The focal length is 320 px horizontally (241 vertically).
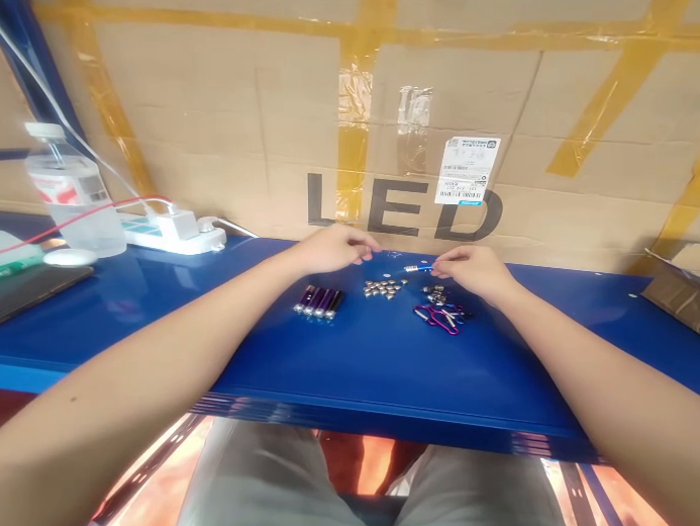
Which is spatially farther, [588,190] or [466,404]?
[588,190]

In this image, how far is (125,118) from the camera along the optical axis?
527mm

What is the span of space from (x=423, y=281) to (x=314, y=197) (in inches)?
10.73

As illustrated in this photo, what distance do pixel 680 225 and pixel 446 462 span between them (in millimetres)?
618

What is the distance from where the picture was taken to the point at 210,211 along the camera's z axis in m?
0.610

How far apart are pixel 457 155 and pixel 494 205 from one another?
0.399ft

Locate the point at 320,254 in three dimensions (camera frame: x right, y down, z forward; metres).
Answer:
(-0.032, -0.013, 0.356)

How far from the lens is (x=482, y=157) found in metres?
0.467

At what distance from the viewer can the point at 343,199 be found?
0.556 metres

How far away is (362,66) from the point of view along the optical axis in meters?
0.426

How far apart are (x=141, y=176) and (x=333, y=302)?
18.77 inches

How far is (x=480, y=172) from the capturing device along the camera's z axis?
0.481m

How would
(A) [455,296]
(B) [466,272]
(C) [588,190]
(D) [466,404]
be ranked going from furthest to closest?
(C) [588,190] → (A) [455,296] → (B) [466,272] → (D) [466,404]

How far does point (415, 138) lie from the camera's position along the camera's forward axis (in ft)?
1.540

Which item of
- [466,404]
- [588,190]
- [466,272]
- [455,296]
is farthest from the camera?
[588,190]

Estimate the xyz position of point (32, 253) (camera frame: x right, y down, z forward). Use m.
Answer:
(-0.422, -0.015, 0.457)

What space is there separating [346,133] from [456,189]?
203 millimetres

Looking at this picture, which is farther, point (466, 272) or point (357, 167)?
point (357, 167)

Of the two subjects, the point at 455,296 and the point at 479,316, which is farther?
the point at 455,296

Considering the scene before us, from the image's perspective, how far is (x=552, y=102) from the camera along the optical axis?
0.408 m

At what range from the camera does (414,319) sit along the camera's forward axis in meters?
0.372

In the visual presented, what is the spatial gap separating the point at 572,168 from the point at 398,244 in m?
0.306

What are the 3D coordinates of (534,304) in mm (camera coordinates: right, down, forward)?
(187, 55, 307)
